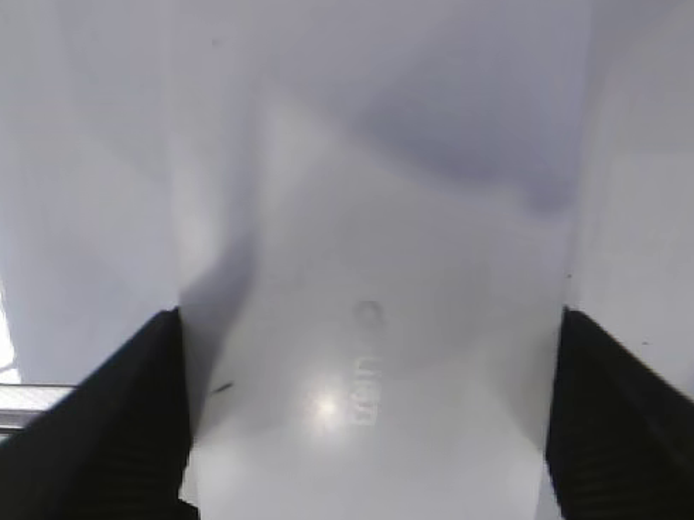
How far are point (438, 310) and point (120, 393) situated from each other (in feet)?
0.15

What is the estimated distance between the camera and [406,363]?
0.367 ft

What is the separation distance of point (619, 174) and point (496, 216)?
4.78 inches

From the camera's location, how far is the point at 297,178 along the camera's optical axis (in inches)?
3.96

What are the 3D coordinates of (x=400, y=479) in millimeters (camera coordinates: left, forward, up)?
(-9, 121, -37)

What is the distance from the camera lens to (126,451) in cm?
9.1

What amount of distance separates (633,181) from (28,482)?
184 millimetres

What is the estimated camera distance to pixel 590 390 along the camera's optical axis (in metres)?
0.10

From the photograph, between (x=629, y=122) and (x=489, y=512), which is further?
(x=629, y=122)

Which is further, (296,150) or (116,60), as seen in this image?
(116,60)

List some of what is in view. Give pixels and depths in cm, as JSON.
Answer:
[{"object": "eraser", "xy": [385, 177], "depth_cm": 10.0}]

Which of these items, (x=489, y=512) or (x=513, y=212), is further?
(x=489, y=512)

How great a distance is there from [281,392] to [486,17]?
0.216 ft

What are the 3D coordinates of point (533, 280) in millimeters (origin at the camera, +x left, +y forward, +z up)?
(-29, 106, -3)

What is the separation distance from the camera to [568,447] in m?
0.10

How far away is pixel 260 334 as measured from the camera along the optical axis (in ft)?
0.36

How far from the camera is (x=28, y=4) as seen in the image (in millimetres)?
184

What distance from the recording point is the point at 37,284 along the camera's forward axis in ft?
0.74
